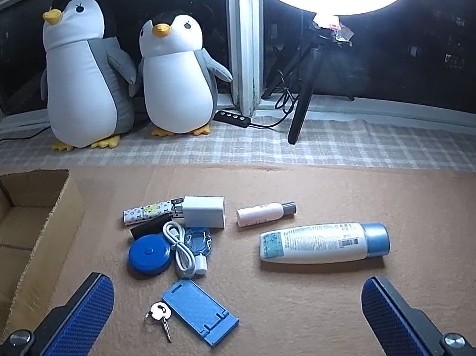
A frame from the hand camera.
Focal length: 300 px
1. Give me the depth of the large white bottle.
11.7 inches
2. In the real world, how wide is the large white bottle?
1.7 inches
